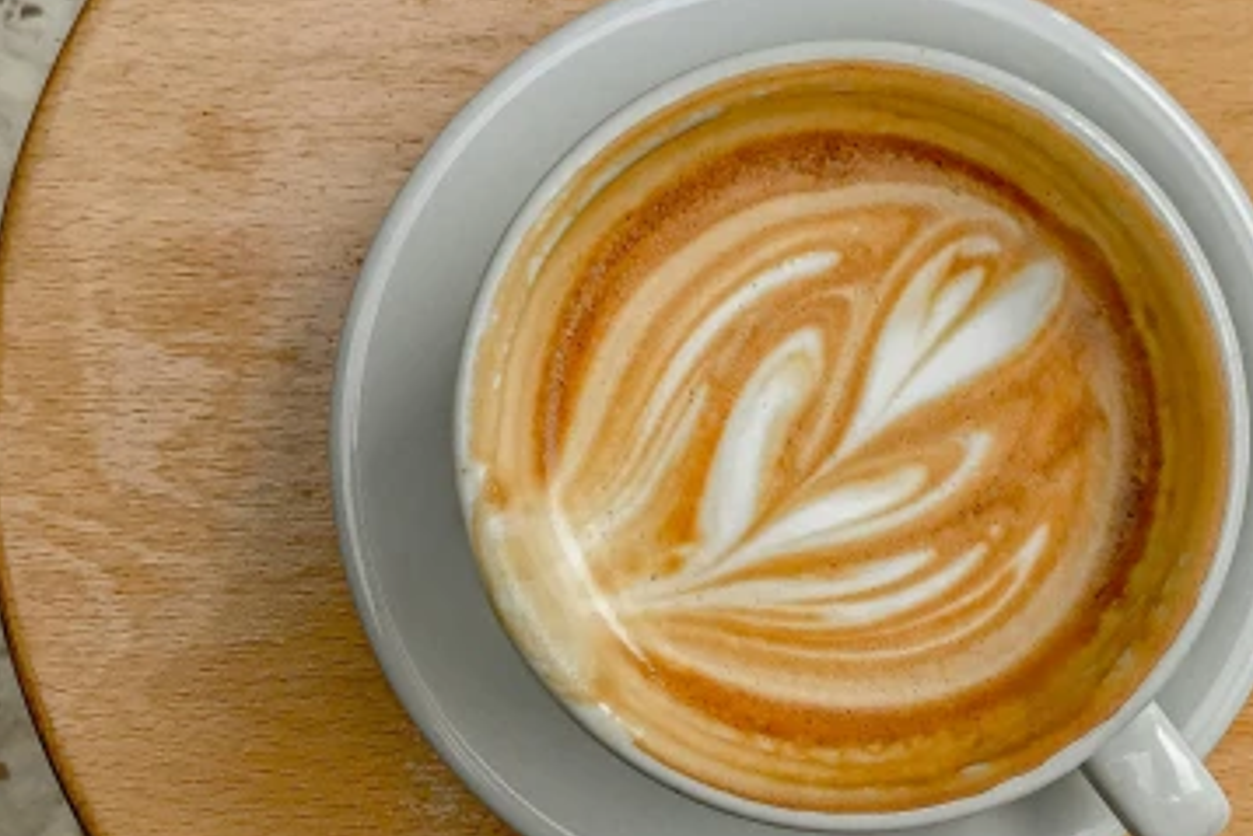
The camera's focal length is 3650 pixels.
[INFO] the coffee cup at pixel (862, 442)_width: 12 centimetres
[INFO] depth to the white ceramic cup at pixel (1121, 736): 55 centimetres
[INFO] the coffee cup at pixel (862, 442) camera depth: 57 centimetres
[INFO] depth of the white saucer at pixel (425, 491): 58 centimetres
